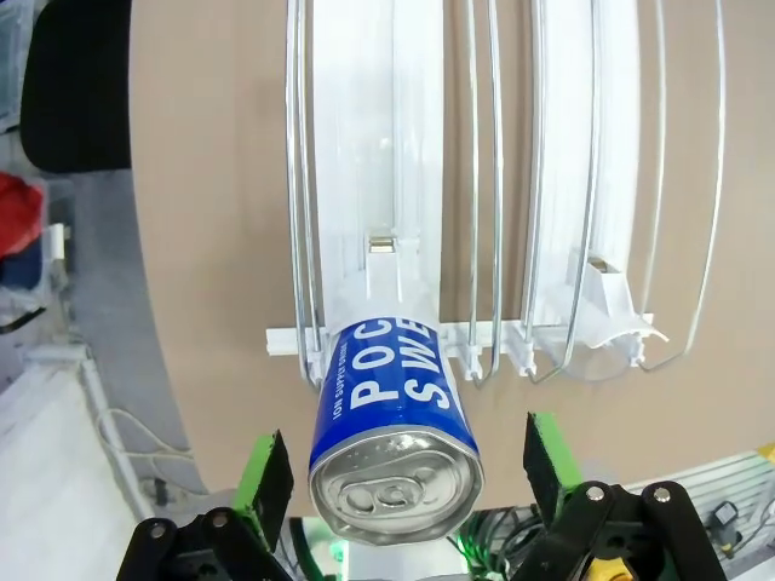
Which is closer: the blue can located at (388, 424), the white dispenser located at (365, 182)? the blue can
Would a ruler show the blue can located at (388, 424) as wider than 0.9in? yes
